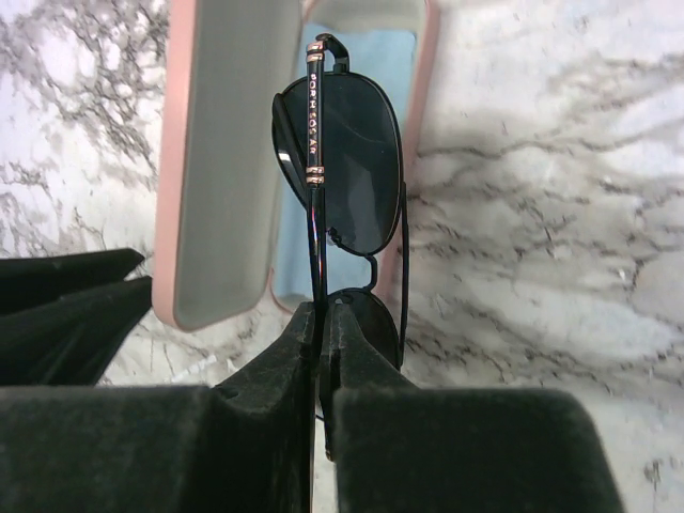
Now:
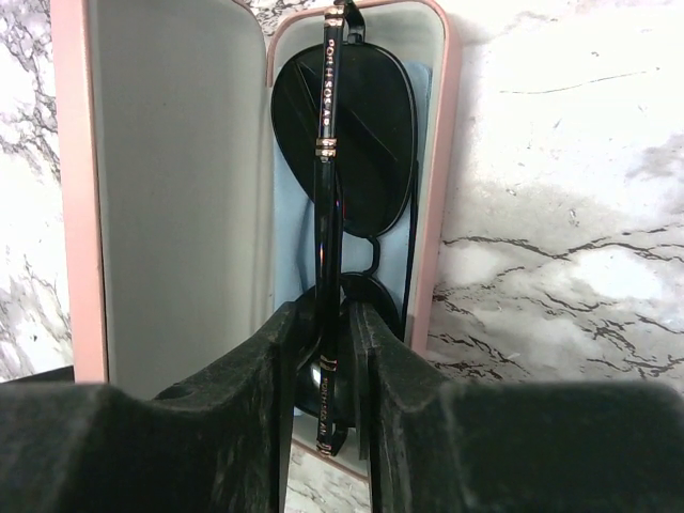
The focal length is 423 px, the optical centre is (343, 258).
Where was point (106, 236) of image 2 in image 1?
[191, 121]
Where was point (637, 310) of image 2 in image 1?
[544, 188]
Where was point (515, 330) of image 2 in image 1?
[466, 214]
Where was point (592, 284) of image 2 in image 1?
[515, 174]
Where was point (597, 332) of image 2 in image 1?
[520, 208]
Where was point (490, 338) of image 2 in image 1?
[449, 222]
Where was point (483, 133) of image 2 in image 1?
[446, 75]
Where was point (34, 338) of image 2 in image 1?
hidden
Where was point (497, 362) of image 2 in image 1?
[454, 239]
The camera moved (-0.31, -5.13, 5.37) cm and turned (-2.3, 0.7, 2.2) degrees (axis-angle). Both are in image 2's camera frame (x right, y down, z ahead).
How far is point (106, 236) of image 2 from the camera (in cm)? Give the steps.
Same point in image 1: (191, 121)
Lens distortion: small
Corrected for the turn = (191, 121) rotated by (2.3, -0.7, -2.2) degrees = (177, 107)
Disparity in y = 107 - 236 = -129 px
Pixels from centre = 107 - 258 = -151 px
Depth = (focal length · move down - pixels from centre · move ahead) / disparity = (423 · (-5.13) - (-151) · 5.37) / (-129) = (-2169.99 - (-810.87)) / (-129) = -1359.12 / (-129) = 10.5 cm
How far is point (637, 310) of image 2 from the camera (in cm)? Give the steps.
Same point in image 1: (544, 188)
Lens distortion: small
Corrected for the turn = (544, 188) rotated by (2.3, -0.7, -2.2) degrees = (536, 163)
Disparity in y = 163 - 310 = -147 px
Pixels from centre = 163 - 258 = -95 px
Depth = (focal length · move down - pixels from centre · move ahead) / disparity = (423 · (-5.13) - (-95) · 5.37) / (-147) = (-2169.99 - (-510.15)) / (-147) = -1659.84 / (-147) = 11.3 cm
